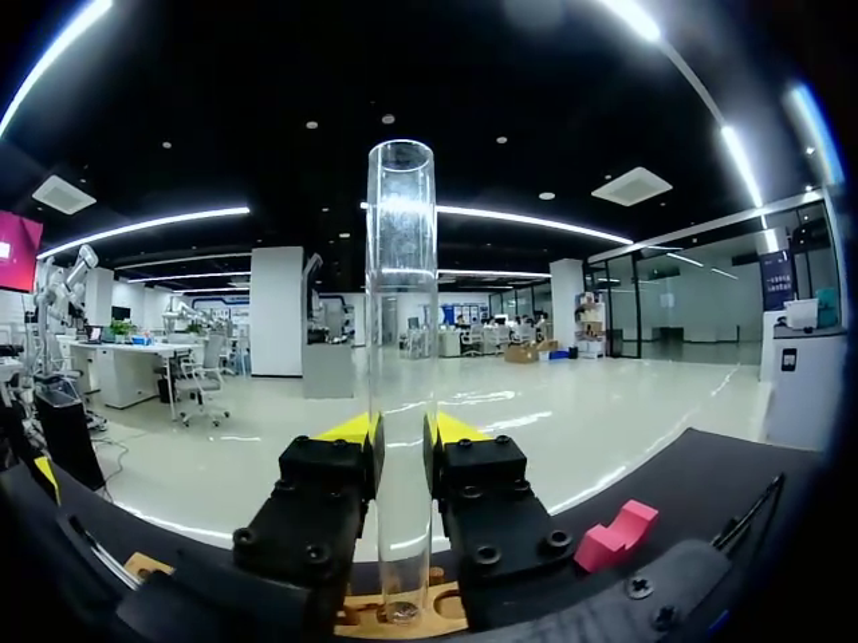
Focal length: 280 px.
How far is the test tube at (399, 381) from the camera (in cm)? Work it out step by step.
Physical size ≈ 2.1 cm
Endpoints: (369, 382), (433, 381)
Apparent size = sqrt((433 - 369)^2 + (382 - 381)^2) = 64 px
Distance from the camera = focal length * physical size / apparent size = 280 * 2.1 / 64 = 9.2 cm
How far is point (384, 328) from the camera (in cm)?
8.9
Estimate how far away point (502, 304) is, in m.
6.199
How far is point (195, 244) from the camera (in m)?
4.208
